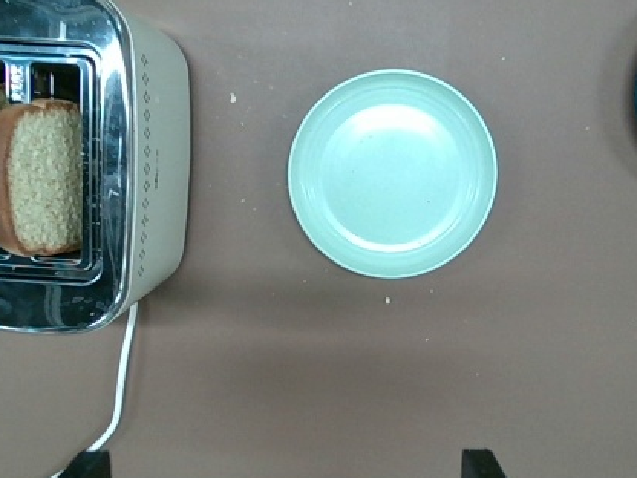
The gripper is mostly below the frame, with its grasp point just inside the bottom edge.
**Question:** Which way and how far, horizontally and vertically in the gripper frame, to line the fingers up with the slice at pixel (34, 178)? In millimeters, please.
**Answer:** left by 183; up by 81

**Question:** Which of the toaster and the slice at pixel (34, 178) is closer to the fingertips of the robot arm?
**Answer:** slice

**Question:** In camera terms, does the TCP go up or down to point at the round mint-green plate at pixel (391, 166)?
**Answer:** up

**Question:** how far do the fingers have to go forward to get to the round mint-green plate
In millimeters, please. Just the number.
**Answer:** 427

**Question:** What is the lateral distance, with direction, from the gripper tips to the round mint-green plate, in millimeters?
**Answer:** right by 73

